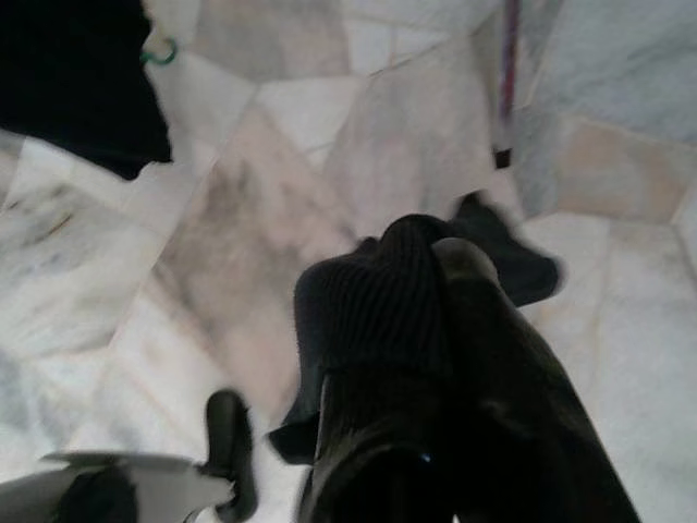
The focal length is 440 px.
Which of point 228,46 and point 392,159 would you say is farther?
point 228,46

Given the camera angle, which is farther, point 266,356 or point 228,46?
point 228,46

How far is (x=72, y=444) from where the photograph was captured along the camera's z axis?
706mm

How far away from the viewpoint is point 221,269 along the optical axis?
0.70 m

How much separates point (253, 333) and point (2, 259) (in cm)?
48.4

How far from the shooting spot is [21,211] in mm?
776

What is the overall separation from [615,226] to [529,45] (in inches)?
11.70

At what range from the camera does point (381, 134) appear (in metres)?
0.68

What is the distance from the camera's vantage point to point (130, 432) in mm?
691

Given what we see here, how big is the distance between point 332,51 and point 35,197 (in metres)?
0.58

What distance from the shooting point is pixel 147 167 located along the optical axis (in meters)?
0.74

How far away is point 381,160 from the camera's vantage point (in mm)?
676

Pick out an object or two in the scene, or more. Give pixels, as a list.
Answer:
- bunched black ribbed cloth (375, 317)

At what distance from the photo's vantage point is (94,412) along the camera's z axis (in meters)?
0.70

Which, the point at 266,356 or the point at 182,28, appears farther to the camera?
the point at 182,28

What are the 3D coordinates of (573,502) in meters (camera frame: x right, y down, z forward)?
(0.036, 0.039, 0.070)

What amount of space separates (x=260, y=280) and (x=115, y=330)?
0.26m

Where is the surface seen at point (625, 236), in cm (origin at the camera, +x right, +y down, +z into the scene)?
(38.5, -2.9, 61.1)
